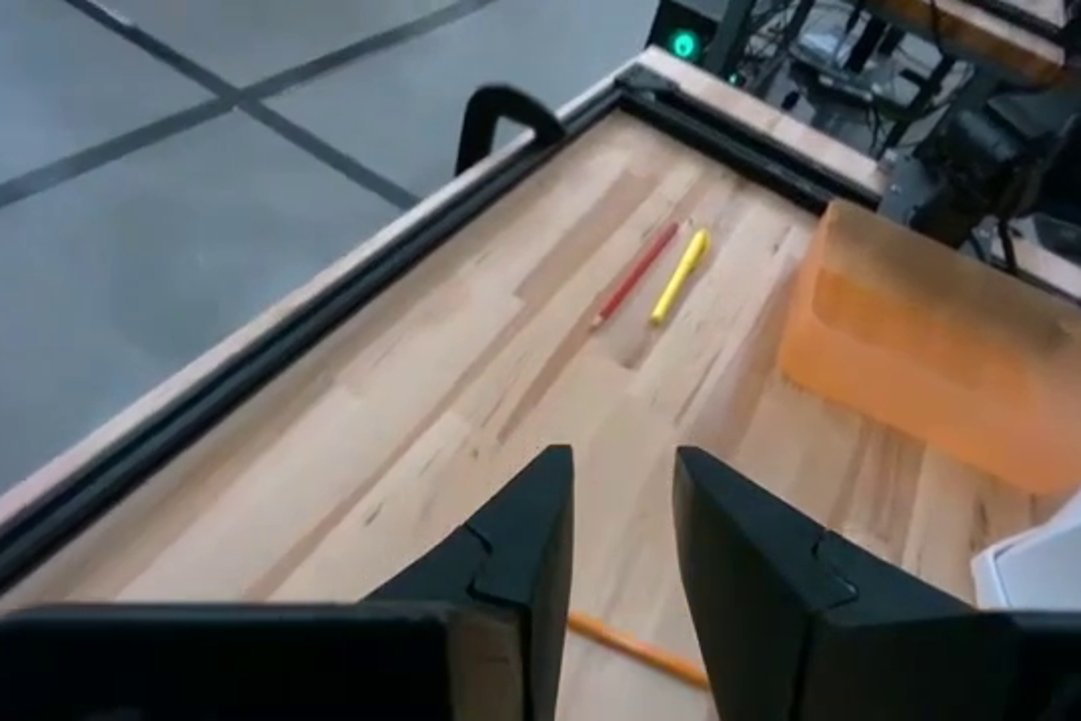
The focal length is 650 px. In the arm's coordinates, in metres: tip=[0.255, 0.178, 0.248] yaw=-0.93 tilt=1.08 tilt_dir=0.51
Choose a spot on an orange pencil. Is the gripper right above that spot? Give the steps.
Orange pencil: pixel (585, 623)
Going straight down, the gripper lands: below the image
Offset right in the image ≈ 0.056 m
Offset up in the image ≈ 0.070 m
Image right, in the arm's axes = (cos(yaw), sin(yaw)) = (cos(-0.93), sin(-0.93)) = (0.598, -0.802)
Image up, in the arm's axes = (-sin(yaw), cos(yaw)) = (0.802, 0.598)
Move = offset right · image right + offset up · image up = 0.056 · (0.598, -0.802) + 0.070 · (0.802, 0.598) = (0.090, -0.003) m
Target = tip + move = (0.255, 0.178) + (0.090, -0.003) = (0.345, 0.175) m
Distance to move = √(0.090² + (-0.003)²) = 0.090 m
Lined up (within 0.02 m)? 0.090 ≥ 0.02, so no
